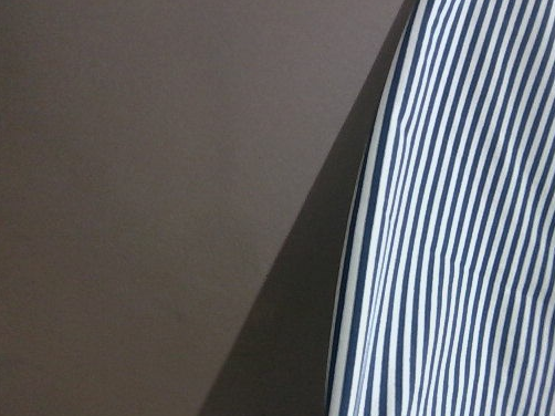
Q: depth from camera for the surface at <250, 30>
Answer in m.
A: 0.230 m
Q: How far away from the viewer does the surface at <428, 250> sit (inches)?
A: 9.3 in
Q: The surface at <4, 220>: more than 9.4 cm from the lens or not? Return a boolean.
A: true
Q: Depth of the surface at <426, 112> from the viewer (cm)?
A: 23.8 cm
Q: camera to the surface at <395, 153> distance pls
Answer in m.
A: 0.231 m
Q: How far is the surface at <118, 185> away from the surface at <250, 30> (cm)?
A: 8.9 cm
